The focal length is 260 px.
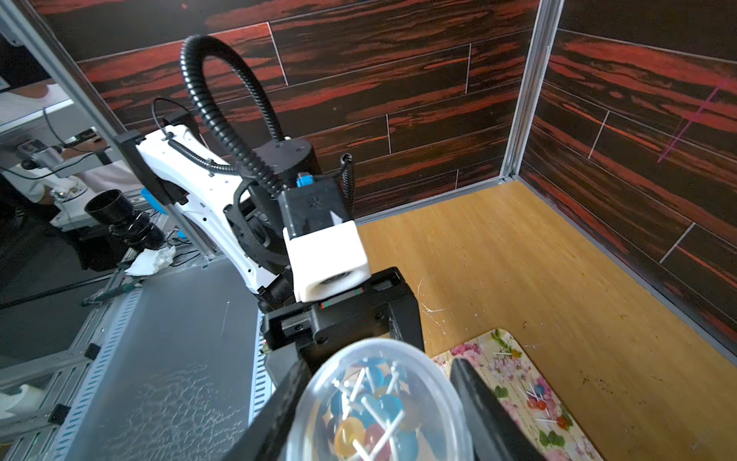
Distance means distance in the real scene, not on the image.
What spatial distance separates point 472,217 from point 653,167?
1.205ft

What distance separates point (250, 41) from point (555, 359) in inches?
32.41

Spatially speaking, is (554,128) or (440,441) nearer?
(440,441)

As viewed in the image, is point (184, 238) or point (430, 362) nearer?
point (430, 362)

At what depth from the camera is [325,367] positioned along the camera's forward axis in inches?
3.48

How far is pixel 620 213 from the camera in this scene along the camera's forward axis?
577 millimetres

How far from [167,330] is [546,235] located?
0.98 m

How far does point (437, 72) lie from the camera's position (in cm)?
65.1

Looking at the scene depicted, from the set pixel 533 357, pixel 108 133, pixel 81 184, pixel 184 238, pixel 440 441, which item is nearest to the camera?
pixel 440 441

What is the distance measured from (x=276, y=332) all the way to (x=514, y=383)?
0.46 m

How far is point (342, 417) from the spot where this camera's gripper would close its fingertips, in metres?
0.02

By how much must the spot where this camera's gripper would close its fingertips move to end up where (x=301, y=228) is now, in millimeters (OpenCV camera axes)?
(-33, -50, 20)

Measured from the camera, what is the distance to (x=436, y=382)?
0.08m

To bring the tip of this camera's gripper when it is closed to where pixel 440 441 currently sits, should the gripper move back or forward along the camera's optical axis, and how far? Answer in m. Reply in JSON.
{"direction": "back", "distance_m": 0.018}

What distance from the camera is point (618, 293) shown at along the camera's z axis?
53.9cm

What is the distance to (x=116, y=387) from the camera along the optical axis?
1.812 ft

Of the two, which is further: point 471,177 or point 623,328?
point 471,177

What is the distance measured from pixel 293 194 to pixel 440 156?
0.76m

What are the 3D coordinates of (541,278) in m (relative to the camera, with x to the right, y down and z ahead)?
(0.383, 0.107, 0.588)

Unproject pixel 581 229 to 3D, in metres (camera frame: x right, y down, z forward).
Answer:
(0.541, 0.002, 0.668)

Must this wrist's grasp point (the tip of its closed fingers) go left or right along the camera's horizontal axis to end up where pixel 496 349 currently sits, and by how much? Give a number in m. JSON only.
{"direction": "right", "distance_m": 0.235}

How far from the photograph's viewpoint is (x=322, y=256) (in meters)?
0.11

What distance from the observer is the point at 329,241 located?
0.375ft

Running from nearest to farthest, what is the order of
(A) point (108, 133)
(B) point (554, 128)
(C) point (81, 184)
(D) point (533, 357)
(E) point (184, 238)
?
(D) point (533, 357)
(A) point (108, 133)
(B) point (554, 128)
(E) point (184, 238)
(C) point (81, 184)

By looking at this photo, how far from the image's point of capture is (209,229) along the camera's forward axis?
1.407 feet

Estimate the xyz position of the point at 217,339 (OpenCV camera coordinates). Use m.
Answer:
(-0.361, 0.238, 0.594)

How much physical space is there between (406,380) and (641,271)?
0.75m
